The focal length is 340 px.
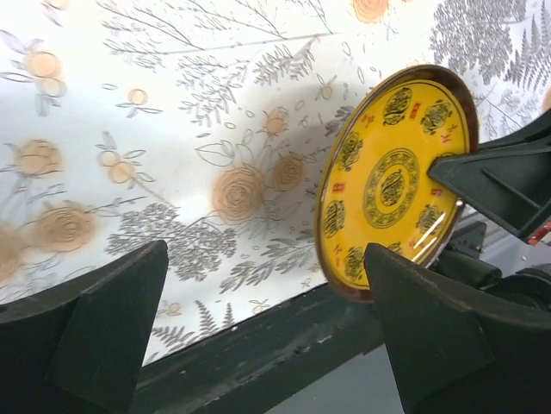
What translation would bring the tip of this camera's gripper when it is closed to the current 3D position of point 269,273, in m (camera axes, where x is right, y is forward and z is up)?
(0.002, 0.123, -0.033)

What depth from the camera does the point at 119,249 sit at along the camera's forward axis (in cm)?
20.1

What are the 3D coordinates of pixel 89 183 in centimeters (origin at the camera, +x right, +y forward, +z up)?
(-9.7, 18.0, 1.4)

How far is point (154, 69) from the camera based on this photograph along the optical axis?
0.179m

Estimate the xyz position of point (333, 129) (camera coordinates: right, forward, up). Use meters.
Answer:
(0.050, 0.259, 0.062)

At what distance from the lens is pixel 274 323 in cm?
29.7

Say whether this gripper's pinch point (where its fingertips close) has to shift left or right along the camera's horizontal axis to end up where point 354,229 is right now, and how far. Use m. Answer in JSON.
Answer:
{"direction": "right", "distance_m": 0.056}

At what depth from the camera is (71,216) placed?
0.593ft

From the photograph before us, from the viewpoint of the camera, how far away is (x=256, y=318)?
0.284 metres

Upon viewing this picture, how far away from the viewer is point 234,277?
25.5 centimetres

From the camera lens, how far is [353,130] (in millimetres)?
183

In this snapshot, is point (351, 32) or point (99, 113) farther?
point (351, 32)

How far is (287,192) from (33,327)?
202mm

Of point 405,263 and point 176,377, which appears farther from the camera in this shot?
point 176,377

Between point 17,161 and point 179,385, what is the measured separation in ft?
0.642

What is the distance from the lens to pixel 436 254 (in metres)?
0.257

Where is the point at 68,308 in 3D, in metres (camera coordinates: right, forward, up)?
(-0.047, 0.078, -0.023)

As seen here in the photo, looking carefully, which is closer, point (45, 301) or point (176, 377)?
point (45, 301)

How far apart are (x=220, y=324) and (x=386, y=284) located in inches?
6.76

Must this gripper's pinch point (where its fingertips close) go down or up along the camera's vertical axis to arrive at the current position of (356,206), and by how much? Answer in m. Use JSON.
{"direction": "up", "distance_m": 0.020}

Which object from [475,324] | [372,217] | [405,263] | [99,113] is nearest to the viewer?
[475,324]

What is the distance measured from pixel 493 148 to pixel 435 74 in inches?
3.34

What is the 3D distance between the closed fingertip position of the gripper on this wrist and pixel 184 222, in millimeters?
87

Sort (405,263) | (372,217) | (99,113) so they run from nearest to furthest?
(405,263) → (99,113) → (372,217)

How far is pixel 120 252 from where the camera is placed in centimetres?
20.2

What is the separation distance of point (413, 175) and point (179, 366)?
0.222 meters

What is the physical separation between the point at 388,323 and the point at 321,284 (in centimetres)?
19.5
